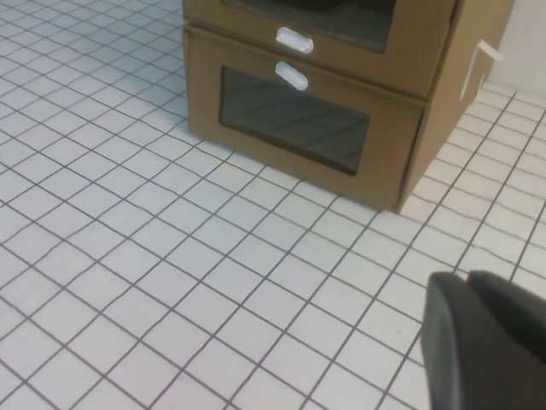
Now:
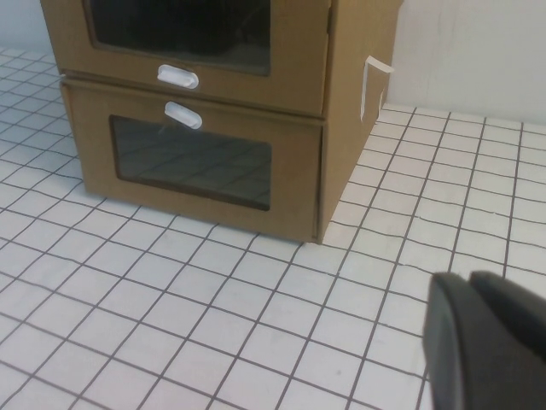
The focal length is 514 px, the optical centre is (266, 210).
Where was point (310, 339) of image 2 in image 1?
[376, 298]
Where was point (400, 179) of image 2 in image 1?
[487, 164]
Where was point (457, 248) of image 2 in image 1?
[532, 239]
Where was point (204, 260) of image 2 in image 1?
[287, 210]
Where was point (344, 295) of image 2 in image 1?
[414, 265]
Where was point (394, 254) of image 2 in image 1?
[469, 235]
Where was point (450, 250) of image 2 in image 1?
[525, 240]
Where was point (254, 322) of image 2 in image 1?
[327, 274]
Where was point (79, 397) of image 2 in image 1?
[171, 310]
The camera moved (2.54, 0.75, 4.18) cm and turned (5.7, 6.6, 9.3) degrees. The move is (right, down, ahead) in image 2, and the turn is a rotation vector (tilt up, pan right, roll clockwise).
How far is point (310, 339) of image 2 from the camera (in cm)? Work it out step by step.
Match in image 1: (376, 298)
Lens distortion: small
Without the rotation = (376, 298) rotated by (-5.7, -6.6, -9.3) degrees = (334, 335)
Disparity in x = 334 - 310 = 24 px
Pixels from centre = 334 - 266 = 68 px
Depth = (focal length * move right - pixels from centre * move ahead) / disparity = (514 * 2.54 - 68 * 4.18) / 24 = (1305.56 - 284.24) / 24 = 1021.32 / 24 = 42.6 cm
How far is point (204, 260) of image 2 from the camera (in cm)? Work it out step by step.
Match in image 1: (287, 210)
Lens distortion: small
Without the rotation = (287, 210) rotated by (-5.7, -6.6, -9.3) degrees = (232, 263)
Disparity in x = 232 - 204 = 28 px
Pixels from centre = 232 - 266 = -34 px
Depth = (focal length * move right - pixels from centre * move ahead) / disparity = (514 * 2.54 - (-34) * 4.18) / 28 = (1305.56 - (-142.12)) / 28 = 1447.68 / 28 = 51.7 cm
